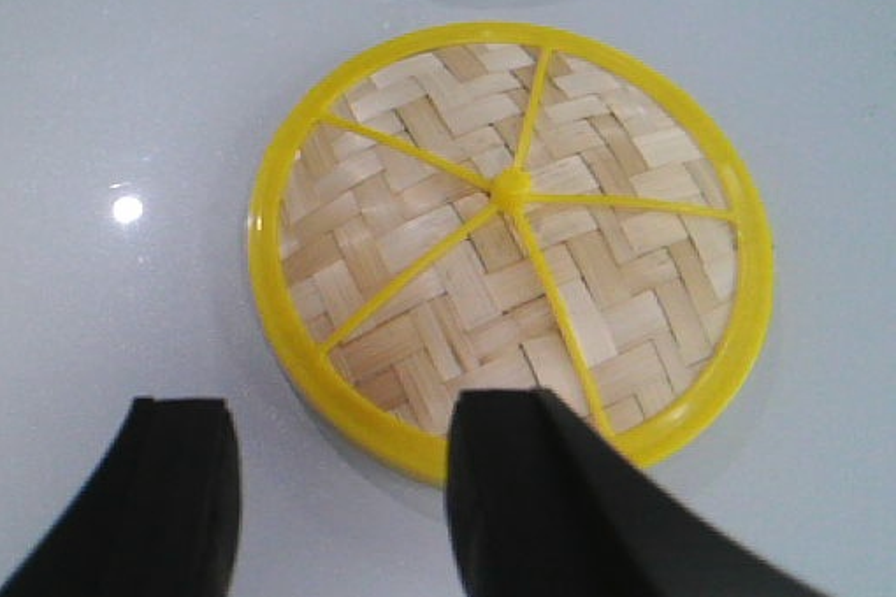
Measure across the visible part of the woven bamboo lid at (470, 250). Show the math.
Real size ≈ 21.9 cm
Opposite edges: (251, 267), (766, 228)
Apparent size = √((766 - 251)² + (267 - 228)²) = 516 px
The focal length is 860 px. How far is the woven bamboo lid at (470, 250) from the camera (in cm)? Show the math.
Depth = focal length · real size / apparent size = 860 · 21.9 / 516 = 36.5 cm
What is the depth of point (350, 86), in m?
0.408
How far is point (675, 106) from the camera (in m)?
0.397
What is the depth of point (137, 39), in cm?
45.3
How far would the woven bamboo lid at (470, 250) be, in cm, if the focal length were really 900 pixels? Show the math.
Depth = focal length · real size / apparent size = 900 · 21.9 / 516 = 38.2 cm
